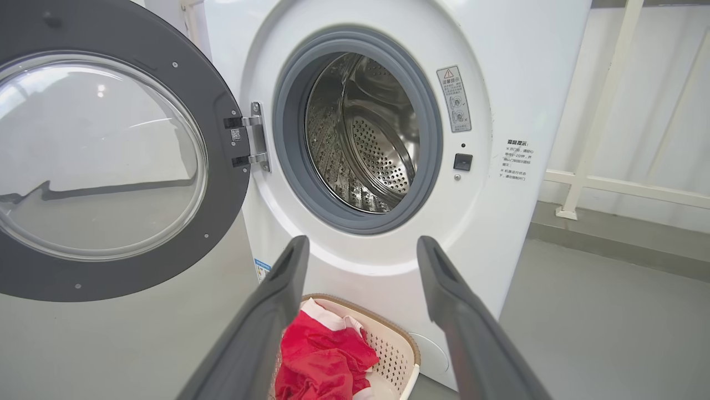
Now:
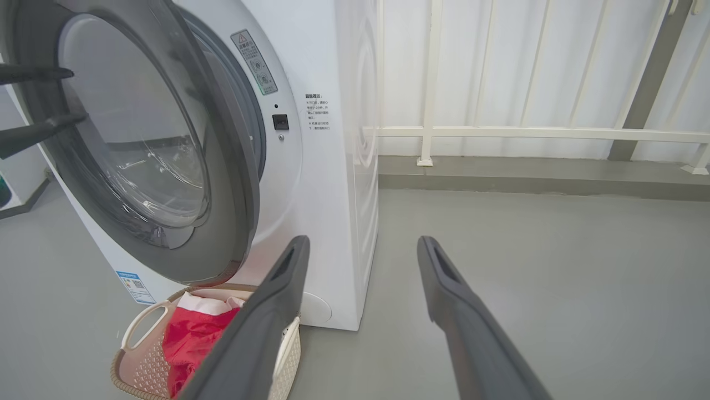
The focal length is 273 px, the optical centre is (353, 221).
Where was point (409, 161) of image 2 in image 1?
[546, 209]
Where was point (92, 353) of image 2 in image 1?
[218, 324]
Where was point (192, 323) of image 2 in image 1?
[311, 331]
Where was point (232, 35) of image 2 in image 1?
[438, 70]
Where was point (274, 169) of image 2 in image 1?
[437, 206]
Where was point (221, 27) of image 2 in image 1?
[430, 62]
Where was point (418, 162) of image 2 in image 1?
[558, 212]
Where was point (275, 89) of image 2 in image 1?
[468, 128]
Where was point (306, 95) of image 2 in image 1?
[509, 141]
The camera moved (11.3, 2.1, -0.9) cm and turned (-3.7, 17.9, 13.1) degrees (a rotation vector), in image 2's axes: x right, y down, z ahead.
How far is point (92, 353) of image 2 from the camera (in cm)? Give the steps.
In image 1: (218, 324)
Lens distortion: too large to triangulate
Depth: about 61.8 cm
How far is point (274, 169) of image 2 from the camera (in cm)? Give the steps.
In image 1: (437, 206)
Lens distortion: small
With the camera's turn undone = (437, 206) rotated by (3.7, -17.9, -13.1) degrees = (343, 181)
Parallax in x = 343 - 274 = 69 px
Pixels from centre = 343 - 353 = -10 px
Depth = (focal length * move right - pixels from centre * move ahead) / parallax = (273 * 11.3 - (-10) * (-0.9)) / 69 = (3084.9 - 9) / 69 = 3075.9 / 69 = 44.6 cm
